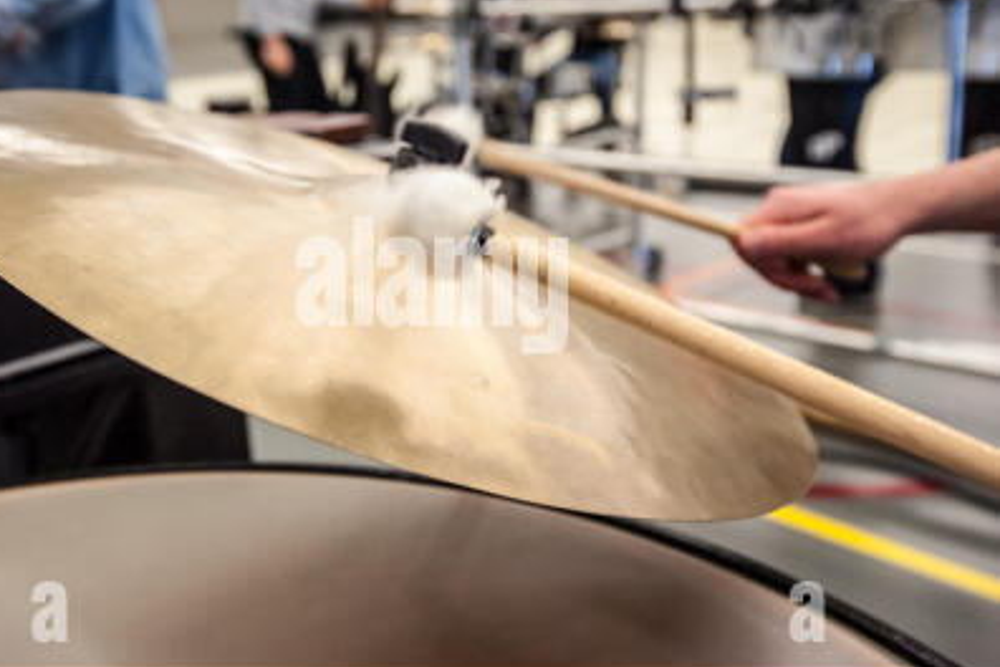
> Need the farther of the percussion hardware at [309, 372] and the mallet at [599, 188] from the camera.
the mallet
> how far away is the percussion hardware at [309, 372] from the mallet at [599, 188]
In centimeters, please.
35.8 cm
